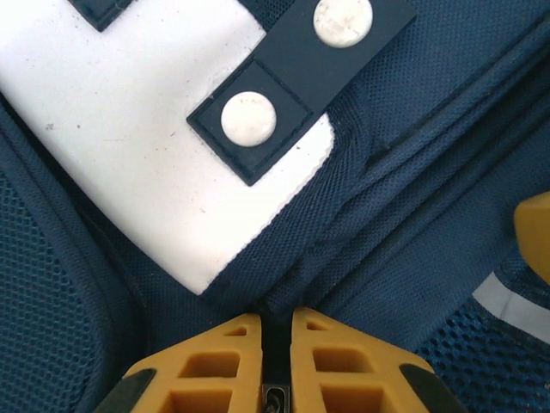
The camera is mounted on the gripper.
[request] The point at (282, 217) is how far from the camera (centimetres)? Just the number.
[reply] 8.3
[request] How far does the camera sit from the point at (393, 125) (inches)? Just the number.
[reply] 3.3
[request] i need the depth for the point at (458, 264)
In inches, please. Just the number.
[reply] 3.6
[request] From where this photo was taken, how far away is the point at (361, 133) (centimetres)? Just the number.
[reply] 8.2
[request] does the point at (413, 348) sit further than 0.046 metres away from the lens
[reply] yes
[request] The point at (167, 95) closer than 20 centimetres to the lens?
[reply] yes
